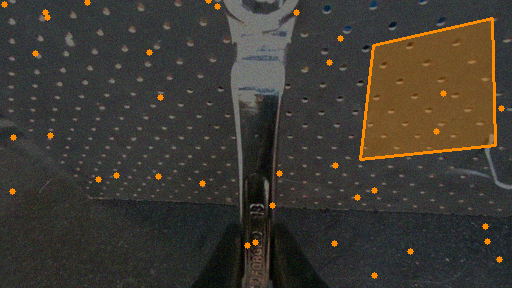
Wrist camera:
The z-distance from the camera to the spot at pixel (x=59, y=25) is 18 cm.
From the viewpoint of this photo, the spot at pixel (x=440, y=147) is 22 cm away.
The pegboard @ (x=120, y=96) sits 23 cm from the camera.
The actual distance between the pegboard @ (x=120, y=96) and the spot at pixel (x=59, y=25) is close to 6 cm.
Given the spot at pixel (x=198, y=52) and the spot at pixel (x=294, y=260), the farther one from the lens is the spot at pixel (x=198, y=52).
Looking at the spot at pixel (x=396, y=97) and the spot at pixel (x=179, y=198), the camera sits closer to the spot at pixel (x=396, y=97).
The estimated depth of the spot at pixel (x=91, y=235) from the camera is 33 cm.
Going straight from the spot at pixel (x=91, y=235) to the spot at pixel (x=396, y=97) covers 38 cm.
